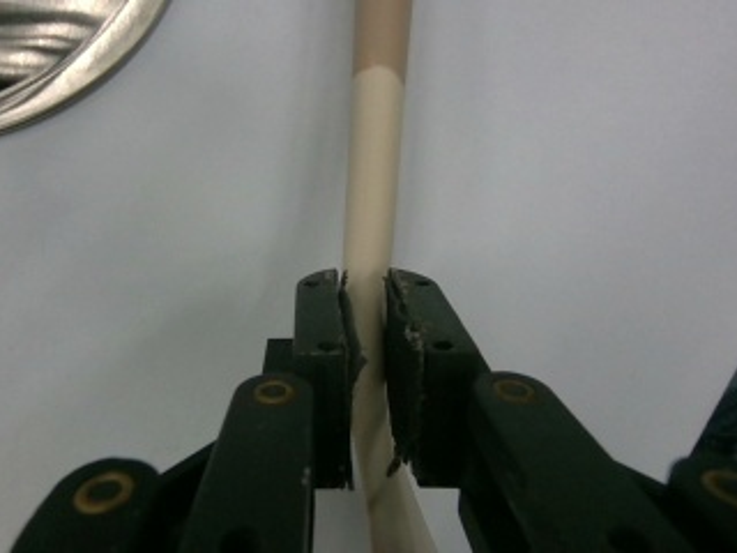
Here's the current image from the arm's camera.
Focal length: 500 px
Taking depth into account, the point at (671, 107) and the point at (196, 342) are 16.2 cm apart.
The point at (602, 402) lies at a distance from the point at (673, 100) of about 9.8 cm.
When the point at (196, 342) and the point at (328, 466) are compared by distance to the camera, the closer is the point at (328, 466).
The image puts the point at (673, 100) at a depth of 16.6 cm.
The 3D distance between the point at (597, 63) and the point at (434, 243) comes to 8.0 cm.
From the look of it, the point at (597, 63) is 16.4 cm from the camera.
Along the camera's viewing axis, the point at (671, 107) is 16.6 cm out.
